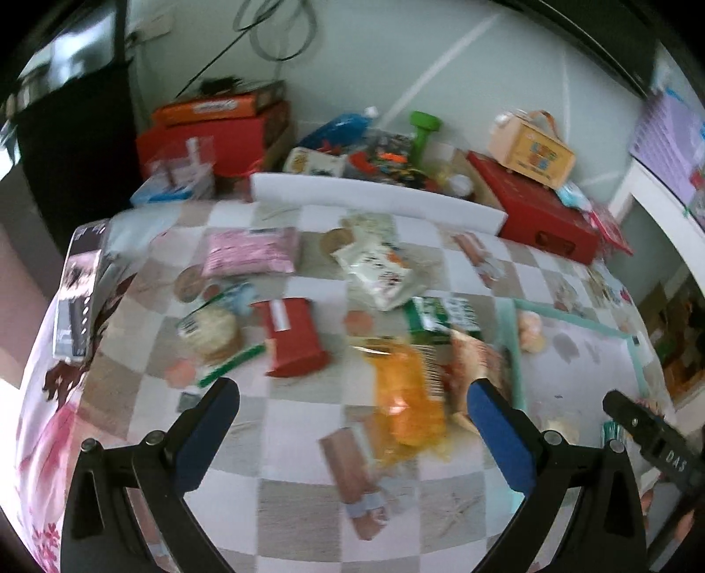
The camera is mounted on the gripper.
Query: What distance separates the pink packet at pixel x=249, y=253 from the camera (m)?
Result: 0.253
Query: What distance separates the white packet at pixel x=379, y=269 from the camera (m)?
Result: 0.281
Query: What distance separates the orange packet at pixel x=407, y=396 from the camera (m)?
Result: 0.177
Query: What distance separates the spot at pixel x=303, y=360 from the camera (m)?
Result: 0.207
Query: What distance separates the checkered table at pixel x=308, y=440 from the camera (m)?
Result: 0.189
Query: What distance separates the green-and-white packet at pixel x=443, y=313 from the camera (m)?
Result: 0.252
Query: Compute the depth of the red packet at pixel x=293, y=337 in camera coordinates. (Unit: m)
Result: 0.215
